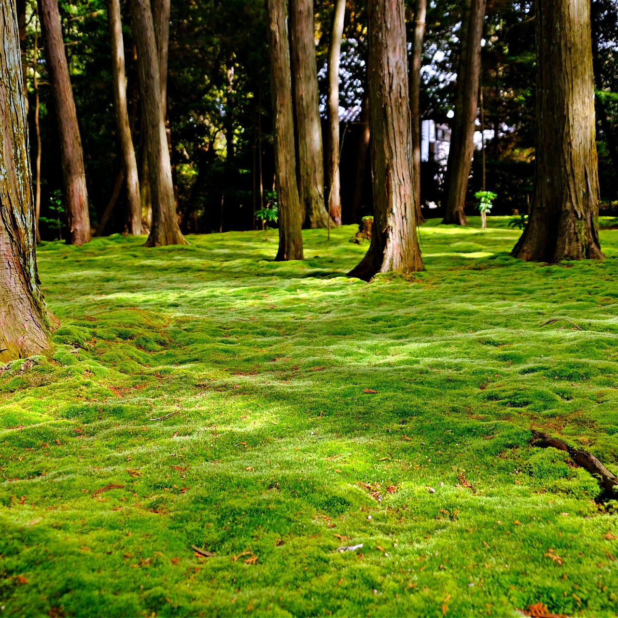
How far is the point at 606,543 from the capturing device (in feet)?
7.37

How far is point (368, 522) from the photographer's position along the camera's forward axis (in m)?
2.59

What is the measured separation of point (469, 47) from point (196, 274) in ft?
39.2

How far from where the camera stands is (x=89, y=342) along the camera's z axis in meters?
5.64

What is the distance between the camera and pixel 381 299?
27.2ft

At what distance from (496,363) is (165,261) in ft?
33.7

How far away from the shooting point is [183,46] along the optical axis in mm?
22719

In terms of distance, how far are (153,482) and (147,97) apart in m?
14.7

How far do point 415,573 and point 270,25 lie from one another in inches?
480

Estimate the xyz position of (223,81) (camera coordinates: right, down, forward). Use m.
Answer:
(-3.98, -10.54, 24.59)

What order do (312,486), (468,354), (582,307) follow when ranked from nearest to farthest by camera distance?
(312,486), (468,354), (582,307)

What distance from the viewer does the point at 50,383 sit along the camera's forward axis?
4.50 m

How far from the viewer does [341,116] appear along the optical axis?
2564 cm

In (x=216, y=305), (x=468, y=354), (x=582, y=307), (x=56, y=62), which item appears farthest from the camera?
(x=56, y=62)

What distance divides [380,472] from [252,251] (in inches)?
486

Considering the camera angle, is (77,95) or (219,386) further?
(77,95)

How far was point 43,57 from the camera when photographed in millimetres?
22156

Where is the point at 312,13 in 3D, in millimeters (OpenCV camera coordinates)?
(100, -9425, 16891)

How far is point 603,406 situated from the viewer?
3.65 meters

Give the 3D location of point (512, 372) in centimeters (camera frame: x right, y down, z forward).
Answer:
(179, 56, 466)

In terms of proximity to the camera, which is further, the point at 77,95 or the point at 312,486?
the point at 77,95

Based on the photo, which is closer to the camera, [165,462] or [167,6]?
[165,462]

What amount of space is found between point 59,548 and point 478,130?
26.1 m
